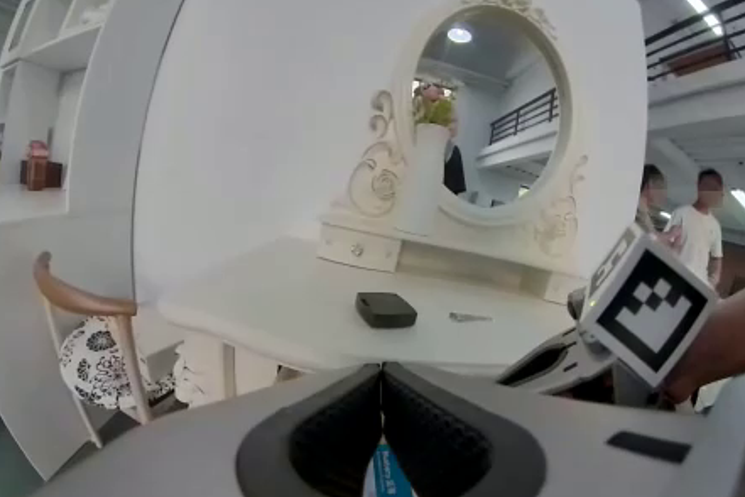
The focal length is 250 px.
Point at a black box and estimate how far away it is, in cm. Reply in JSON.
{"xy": [380, 310], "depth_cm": 30.5}
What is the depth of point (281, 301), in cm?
31.2
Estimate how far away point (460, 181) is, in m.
0.649
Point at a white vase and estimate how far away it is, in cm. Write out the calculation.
Location: (419, 196)
Endpoints: (412, 231), (433, 124)
Size in pixels = sqrt((433 - 412)^2 + (231 - 124)^2) = 109 px
Physical size: about 23.6 cm
Depth = focal length * physical size / size in pixels = 250 * 23.6 / 109 = 54.1 cm
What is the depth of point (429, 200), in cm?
53.8
